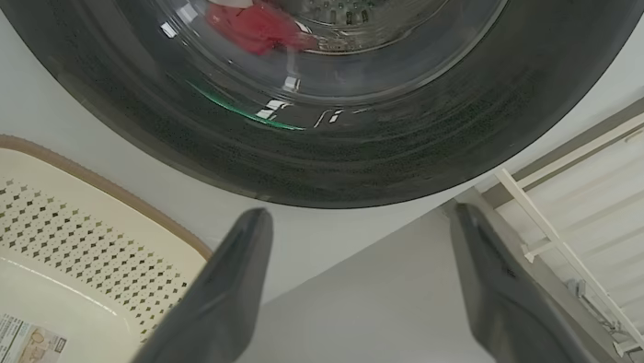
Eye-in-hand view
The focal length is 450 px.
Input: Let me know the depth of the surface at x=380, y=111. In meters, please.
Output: 0.409 meters.
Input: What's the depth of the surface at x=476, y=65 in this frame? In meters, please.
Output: 0.364 meters.
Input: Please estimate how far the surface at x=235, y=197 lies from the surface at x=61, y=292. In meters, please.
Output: 0.222 meters.
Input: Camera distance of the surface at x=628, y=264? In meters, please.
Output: 1.868 meters.
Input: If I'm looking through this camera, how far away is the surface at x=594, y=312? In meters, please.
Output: 2.097 meters.
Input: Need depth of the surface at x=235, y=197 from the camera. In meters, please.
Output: 0.515 meters.
